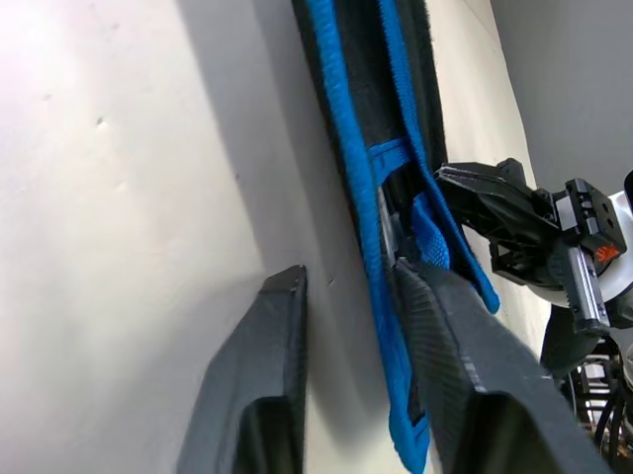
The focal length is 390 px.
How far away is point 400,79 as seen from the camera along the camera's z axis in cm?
12.2

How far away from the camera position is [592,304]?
0.585ft

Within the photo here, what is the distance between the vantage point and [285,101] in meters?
0.116

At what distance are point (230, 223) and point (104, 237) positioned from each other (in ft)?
0.094

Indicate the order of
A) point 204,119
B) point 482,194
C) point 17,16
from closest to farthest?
point 17,16 < point 204,119 < point 482,194

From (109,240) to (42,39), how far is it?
0.124ft

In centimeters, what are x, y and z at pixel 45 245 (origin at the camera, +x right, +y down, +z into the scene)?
(-4.6, 0.2, 6.5)

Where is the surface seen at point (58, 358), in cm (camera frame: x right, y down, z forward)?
(-4.2, 2.0, 6.3)

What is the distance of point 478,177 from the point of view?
0.600 ft

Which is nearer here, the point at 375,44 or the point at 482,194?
the point at 375,44

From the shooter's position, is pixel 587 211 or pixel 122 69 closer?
pixel 122 69

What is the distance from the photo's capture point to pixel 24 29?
6.7cm

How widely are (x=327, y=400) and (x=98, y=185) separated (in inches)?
3.01

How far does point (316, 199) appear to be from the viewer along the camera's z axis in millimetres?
121

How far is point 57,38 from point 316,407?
99mm

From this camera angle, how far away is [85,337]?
0.067 meters

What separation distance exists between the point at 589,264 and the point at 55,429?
21.3 centimetres

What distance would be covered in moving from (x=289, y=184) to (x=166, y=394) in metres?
0.061

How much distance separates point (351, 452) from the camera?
109mm

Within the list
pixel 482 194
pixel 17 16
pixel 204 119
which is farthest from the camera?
pixel 482 194

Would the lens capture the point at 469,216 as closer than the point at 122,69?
No

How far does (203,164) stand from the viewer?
0.296ft

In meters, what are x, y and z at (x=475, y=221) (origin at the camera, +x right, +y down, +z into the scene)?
(0.079, -0.007, 0.195)
